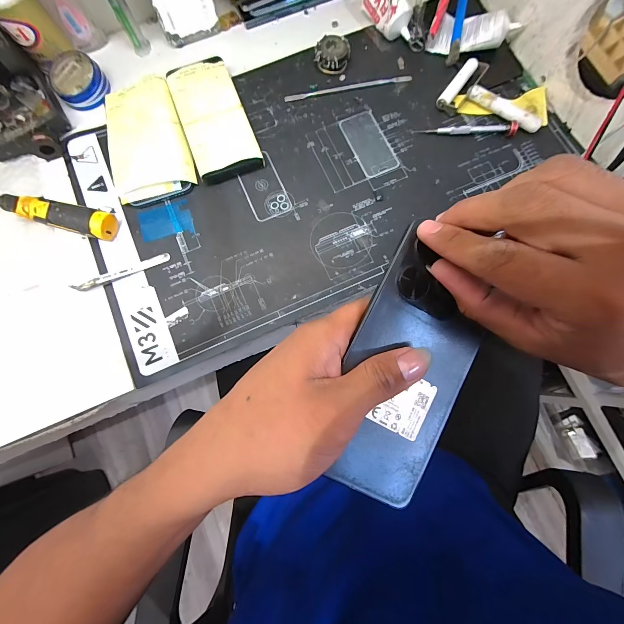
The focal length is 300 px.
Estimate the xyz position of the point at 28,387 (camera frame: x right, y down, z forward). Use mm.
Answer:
(-413, 110, 437)

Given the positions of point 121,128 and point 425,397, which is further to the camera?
point 121,128

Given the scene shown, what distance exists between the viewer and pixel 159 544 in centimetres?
16.9

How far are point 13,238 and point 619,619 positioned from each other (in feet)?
2.174

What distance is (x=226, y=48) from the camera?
40.7 centimetres

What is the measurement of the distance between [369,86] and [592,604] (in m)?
0.534

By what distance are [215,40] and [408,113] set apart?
0.930 feet

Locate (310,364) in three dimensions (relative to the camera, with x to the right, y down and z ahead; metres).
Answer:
(-0.001, 0.026, 0.150)

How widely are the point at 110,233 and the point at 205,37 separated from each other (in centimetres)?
30.5

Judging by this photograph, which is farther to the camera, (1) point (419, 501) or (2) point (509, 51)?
(2) point (509, 51)

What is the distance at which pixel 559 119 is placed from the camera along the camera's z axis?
0.375m

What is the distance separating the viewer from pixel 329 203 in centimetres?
36.4

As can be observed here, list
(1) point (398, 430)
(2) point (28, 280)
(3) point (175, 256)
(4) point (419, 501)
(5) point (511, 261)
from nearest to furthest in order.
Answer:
(5) point (511, 261) < (1) point (398, 430) < (4) point (419, 501) < (3) point (175, 256) < (2) point (28, 280)

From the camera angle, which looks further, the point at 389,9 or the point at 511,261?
the point at 389,9

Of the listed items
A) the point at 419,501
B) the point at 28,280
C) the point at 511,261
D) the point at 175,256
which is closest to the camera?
the point at 511,261

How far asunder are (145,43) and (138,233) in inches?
10.76

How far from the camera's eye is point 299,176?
0.372 metres

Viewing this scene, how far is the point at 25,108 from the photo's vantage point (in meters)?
0.375

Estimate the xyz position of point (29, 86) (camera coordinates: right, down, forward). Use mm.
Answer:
(-365, -292, 389)

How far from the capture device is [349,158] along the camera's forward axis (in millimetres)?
374

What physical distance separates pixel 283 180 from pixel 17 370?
444 millimetres

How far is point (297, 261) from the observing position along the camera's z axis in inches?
13.83

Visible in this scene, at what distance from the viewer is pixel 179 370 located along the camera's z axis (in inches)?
12.96
